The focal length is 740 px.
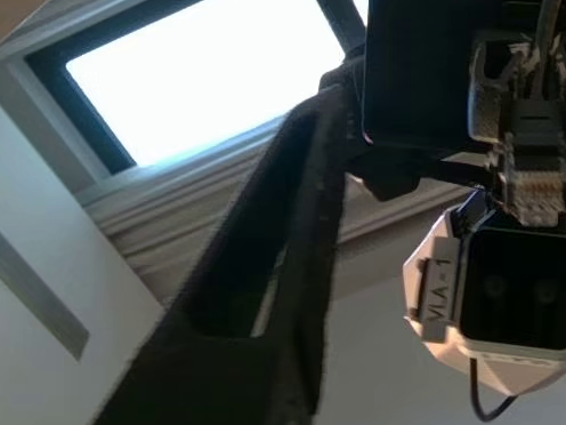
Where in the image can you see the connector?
[538,190]

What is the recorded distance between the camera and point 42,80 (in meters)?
3.151

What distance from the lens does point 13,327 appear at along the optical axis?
2.612 m

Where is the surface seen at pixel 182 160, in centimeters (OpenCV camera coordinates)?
(-39.3, -22.0, 318.4)

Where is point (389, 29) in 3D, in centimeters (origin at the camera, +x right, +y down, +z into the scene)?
(3.5, -6.1, 23.8)

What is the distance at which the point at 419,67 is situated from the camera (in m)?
0.239

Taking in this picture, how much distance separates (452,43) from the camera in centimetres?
23.5

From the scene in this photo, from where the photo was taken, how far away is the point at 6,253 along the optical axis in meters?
2.699

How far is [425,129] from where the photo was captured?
9.60 inches

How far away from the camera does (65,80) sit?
3163 mm

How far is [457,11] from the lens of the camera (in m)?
0.233
